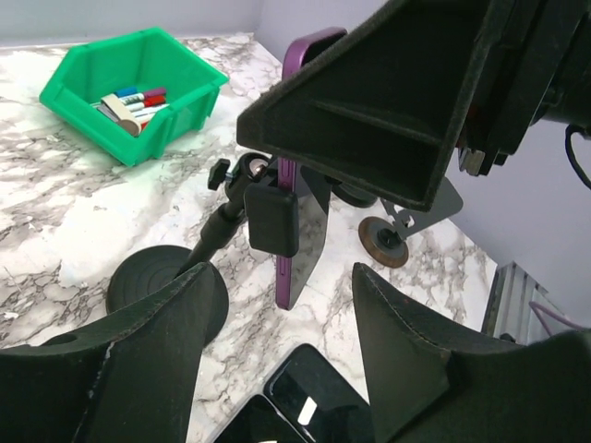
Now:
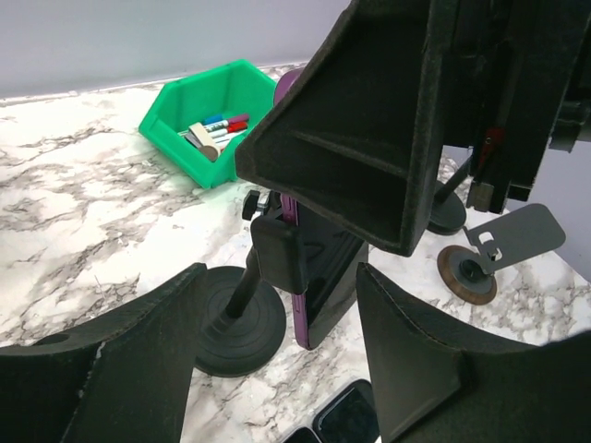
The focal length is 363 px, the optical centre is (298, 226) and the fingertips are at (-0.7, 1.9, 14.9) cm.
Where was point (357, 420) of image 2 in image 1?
[304, 381]
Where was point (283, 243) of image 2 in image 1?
[282, 209]
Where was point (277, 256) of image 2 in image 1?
[273, 222]
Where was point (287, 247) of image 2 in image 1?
[285, 213]
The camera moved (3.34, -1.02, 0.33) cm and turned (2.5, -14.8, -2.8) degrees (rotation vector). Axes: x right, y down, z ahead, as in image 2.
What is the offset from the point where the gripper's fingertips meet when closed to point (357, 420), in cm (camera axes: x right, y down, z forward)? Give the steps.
In image 1: (304, 381)
Lens distortion: small
Without the rotation = (304, 381) rotated by (-2.5, 14.8, 2.8) degrees = (393, 409)
Disparity in x = 393 - 357 = 36 px
Pixels from centre = 393 - 298 = 95 px
Depth = (focal length * move right - pixels from centre * move ahead) / disparity = (363 * 3.34 - 95 * 0.33) / 36 = (1212.42 - 31.35) / 36 = 1181.07 / 36 = 32.8 cm
Right of the camera ~ 5.4 cm
Down from the camera ~ 17.8 cm
Offset = (right, down, depth) - fingertips = (5.4, 17.8, 32.8) - (-0.7, 1.9, 14.9) = (6.1, 15.9, 17.9) cm
Between the fingers? no
